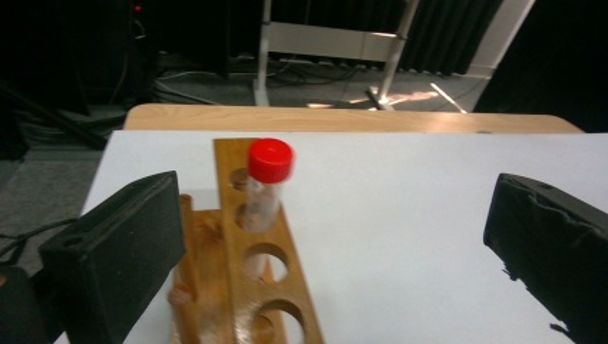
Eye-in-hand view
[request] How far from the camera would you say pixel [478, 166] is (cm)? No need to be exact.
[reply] 40 centimeters
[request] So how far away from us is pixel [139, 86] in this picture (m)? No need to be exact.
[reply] 1.33 meters
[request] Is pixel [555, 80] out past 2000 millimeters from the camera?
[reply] Nope
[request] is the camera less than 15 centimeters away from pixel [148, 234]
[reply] Yep
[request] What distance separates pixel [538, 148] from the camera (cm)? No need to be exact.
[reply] 47 centimeters
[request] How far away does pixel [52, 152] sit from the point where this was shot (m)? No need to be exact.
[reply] 1.16 meters
